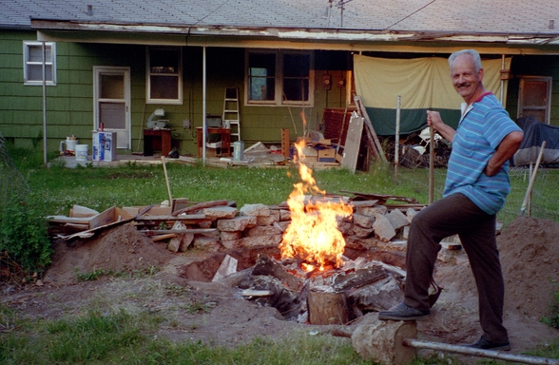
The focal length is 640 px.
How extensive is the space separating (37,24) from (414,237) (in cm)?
1247

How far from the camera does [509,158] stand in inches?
156

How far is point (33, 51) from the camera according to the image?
1738 centimetres

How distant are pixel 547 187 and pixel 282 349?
816 cm

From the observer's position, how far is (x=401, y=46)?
48.6 feet

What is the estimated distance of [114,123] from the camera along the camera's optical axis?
17631mm

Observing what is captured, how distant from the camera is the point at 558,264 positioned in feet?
18.0

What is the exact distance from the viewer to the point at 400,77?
51.1 ft

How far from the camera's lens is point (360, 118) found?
14.6m

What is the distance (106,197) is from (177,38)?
5.69 metres

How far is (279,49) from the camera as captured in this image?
697 inches

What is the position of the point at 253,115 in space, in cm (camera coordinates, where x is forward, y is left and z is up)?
(1767, 71, 184)

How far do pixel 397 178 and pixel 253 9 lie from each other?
757cm

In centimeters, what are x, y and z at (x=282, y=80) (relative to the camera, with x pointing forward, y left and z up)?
(1773, -10, 282)

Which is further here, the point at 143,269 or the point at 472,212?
the point at 143,269

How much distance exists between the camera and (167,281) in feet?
19.9

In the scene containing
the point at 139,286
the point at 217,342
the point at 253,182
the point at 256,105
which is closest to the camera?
the point at 217,342

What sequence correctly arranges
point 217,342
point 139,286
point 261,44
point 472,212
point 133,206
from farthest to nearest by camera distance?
point 261,44 > point 133,206 > point 139,286 > point 217,342 > point 472,212

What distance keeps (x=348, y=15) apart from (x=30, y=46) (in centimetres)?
860

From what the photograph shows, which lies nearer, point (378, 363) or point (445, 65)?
point (378, 363)

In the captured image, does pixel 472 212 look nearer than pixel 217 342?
Yes

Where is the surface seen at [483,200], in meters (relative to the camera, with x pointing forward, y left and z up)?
(3.95, -1.27, -0.11)

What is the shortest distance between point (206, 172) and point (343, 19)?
6.66 meters
